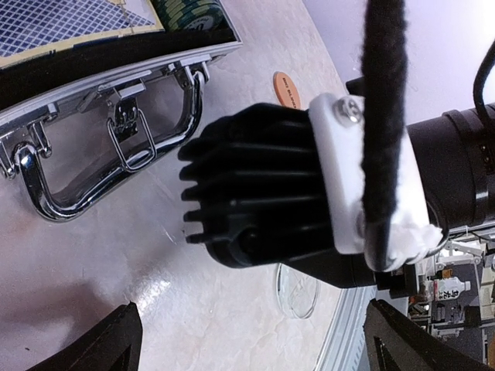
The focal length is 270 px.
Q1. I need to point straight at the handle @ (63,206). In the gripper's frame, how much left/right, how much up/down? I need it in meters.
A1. 0.071 to the left / 0.042 up

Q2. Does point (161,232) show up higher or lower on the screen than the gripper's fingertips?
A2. higher

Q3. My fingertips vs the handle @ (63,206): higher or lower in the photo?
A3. lower

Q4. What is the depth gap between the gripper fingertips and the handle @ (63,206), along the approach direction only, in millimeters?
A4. 12

